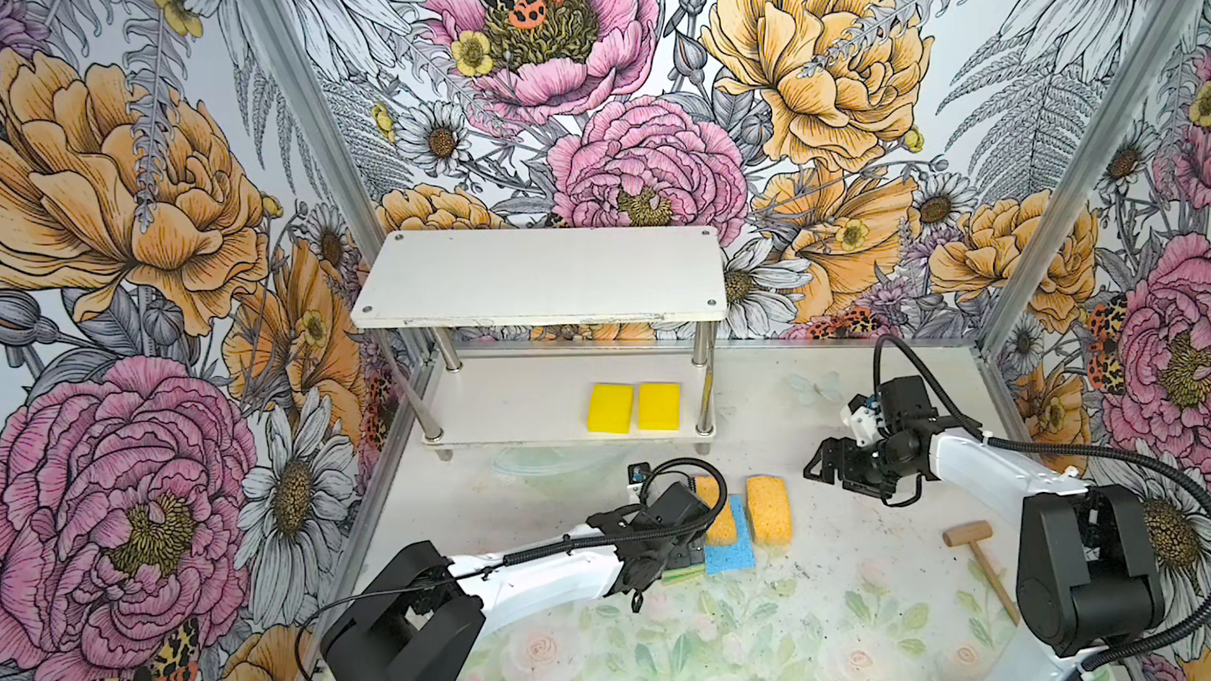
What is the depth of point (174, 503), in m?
0.664
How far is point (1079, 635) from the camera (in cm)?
48.7
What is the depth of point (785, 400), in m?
1.163
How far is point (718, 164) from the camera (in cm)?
99.3
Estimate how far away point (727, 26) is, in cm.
84.4
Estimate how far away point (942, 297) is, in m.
1.211
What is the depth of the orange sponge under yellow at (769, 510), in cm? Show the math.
Physical size ≈ 12.6 cm
Edges: (765, 473), (773, 548)
Apparent size = √((773 − 765)² + (548 − 473)²) = 75 px
Focal length ≈ 600 px
Depth = focal length × physical size ÷ apparent size = 600 × 12.6 ÷ 75 = 100.8 cm
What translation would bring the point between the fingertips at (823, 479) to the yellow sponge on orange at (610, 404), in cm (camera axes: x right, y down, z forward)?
-35.3, -11.9, 8.6
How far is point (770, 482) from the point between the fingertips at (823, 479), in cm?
9.0
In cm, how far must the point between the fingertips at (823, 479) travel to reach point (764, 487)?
9.8
